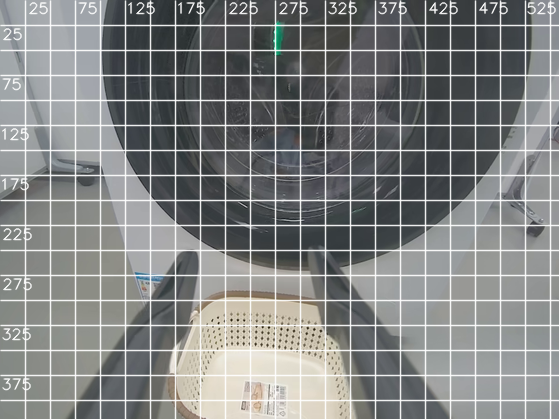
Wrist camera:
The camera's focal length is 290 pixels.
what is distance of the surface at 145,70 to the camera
It's about 301mm away.

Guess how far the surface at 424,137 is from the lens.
The camera is 344mm from the surface at 424,137.

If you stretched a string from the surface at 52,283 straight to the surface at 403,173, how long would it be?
Around 682mm.

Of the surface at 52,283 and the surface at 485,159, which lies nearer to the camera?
The surface at 485,159, I think.

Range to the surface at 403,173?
364mm or so.

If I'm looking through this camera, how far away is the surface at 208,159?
Maybe 367mm.

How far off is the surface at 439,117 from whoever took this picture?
The surface at 439,117 sits about 331mm away.

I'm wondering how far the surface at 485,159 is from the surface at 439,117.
The distance is about 64mm.

